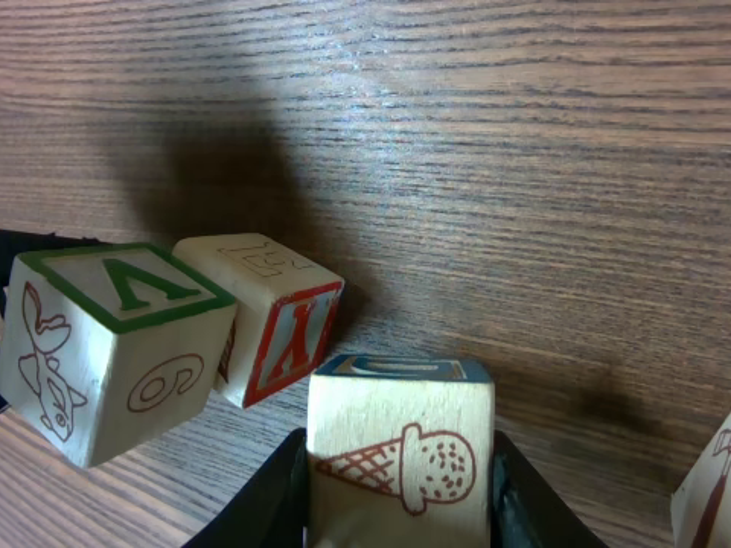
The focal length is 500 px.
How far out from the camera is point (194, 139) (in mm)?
151

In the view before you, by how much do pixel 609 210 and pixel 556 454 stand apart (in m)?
0.056

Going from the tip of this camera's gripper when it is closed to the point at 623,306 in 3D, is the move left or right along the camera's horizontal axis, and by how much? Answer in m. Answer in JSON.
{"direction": "right", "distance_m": 0.047}

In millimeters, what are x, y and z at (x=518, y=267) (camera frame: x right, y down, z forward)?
(34, -2, 108)

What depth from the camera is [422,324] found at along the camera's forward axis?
0.122 metres

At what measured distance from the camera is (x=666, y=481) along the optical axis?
0.325ft

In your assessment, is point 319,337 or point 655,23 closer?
point 655,23

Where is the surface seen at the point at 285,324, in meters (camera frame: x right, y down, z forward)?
(-0.018, 0.011, 0.112)

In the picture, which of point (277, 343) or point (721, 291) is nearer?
point (721, 291)

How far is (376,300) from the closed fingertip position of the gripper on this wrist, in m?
0.043

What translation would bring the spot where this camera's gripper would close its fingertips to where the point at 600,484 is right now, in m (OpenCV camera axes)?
(0.046, 0.012, 0.011)

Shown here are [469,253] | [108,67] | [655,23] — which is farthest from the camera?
[108,67]

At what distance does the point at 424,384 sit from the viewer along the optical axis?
79 millimetres

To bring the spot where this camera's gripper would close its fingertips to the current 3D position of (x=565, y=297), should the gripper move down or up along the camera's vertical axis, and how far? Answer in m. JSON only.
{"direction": "up", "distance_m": 0.029}

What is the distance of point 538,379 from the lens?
0.358 feet

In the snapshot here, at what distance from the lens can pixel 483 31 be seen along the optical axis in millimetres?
105

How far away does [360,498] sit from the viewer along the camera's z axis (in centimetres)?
8.0

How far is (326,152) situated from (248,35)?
41 mm

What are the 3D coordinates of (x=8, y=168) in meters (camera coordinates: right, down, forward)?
(-0.139, -0.042, 0.202)

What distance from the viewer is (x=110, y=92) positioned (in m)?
0.166

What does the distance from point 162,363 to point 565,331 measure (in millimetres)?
82

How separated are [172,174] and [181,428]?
8.5 cm

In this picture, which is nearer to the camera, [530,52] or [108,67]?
[530,52]

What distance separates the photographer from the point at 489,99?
106 mm

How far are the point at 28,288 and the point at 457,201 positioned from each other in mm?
86

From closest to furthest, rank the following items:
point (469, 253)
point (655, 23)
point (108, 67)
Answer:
point (655, 23) < point (469, 253) < point (108, 67)
